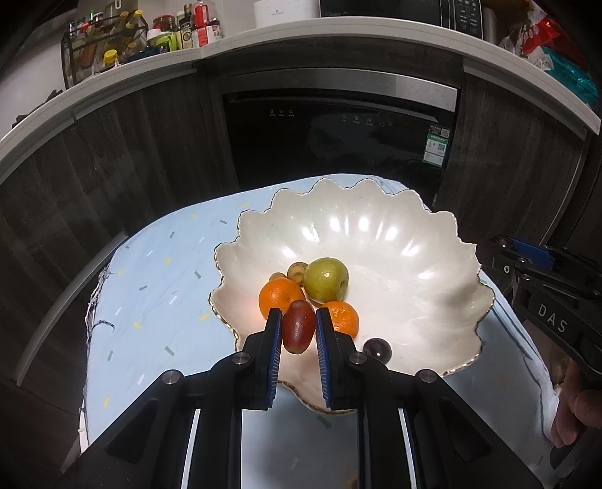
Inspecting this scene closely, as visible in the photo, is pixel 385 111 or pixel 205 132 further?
pixel 205 132

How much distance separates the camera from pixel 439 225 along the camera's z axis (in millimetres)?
243

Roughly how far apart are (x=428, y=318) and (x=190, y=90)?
28.26 inches

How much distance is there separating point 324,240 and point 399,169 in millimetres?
280

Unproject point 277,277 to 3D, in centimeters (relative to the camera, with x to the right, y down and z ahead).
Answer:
(-2.2, 2.3, 24.8)

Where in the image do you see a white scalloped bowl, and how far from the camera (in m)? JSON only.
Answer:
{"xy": [376, 225], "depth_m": 0.295}

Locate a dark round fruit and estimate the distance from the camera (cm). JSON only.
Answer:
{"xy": [377, 350], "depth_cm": 18.1}

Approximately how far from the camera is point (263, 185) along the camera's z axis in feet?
2.25

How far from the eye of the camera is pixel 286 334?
0.368ft

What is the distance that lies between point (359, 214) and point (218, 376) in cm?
28.1

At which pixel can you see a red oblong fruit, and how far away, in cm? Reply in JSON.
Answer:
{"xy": [297, 326], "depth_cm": 11.3}

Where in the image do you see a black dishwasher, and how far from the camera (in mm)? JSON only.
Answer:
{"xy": [338, 143], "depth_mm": 468}

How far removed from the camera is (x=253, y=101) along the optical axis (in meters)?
0.48

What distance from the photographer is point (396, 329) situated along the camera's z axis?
8.34 inches

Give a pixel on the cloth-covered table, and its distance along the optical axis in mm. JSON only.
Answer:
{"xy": [158, 285], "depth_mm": 276}

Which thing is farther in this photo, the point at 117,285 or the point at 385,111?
the point at 385,111

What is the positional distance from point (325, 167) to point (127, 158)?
1.608 feet

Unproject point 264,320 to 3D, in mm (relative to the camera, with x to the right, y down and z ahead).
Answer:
(-33, 64, 221)

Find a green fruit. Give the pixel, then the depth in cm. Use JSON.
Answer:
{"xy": [325, 280], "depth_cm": 21.6}

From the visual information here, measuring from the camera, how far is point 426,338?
19.2 cm

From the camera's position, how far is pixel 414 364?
17.3 cm

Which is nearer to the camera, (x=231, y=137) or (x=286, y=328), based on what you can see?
(x=286, y=328)

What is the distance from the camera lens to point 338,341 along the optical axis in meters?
0.09
